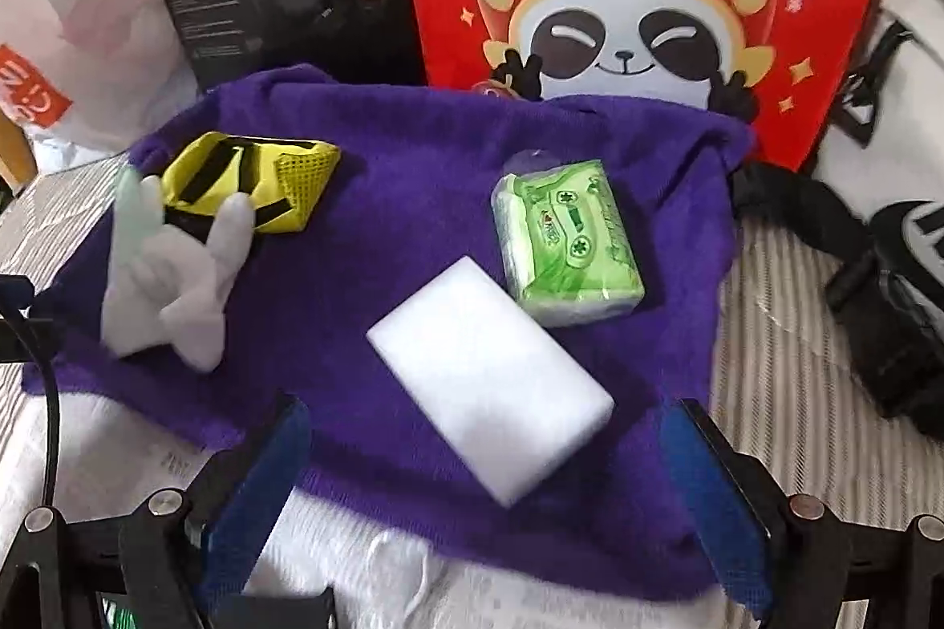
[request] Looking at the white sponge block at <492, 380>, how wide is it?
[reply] ~4.9 centimetres
